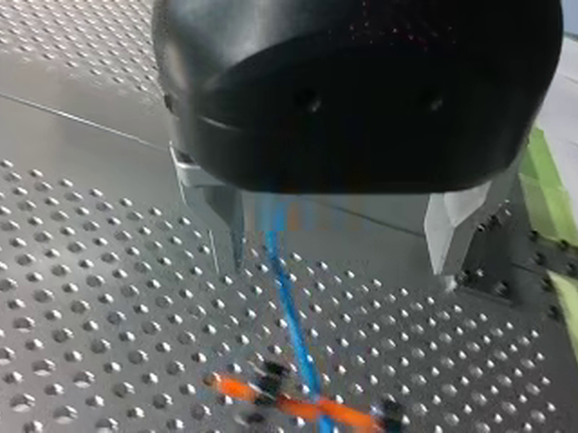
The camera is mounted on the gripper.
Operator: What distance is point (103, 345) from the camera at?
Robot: 289 mm
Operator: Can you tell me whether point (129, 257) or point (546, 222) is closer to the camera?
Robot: Point (129, 257)
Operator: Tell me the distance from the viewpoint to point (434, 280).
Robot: 400 mm
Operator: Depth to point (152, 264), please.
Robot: 335 mm
